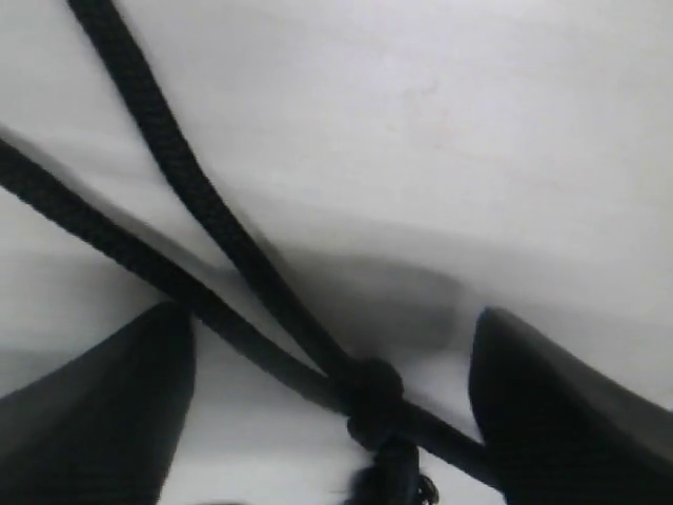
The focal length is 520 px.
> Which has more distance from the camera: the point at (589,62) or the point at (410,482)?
The point at (410,482)
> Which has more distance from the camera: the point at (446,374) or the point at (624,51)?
The point at (446,374)
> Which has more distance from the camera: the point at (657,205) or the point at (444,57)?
The point at (657,205)
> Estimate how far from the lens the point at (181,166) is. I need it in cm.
10.4cm
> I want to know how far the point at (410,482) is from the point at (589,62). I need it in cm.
11.1cm
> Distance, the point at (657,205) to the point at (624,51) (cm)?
4.0cm
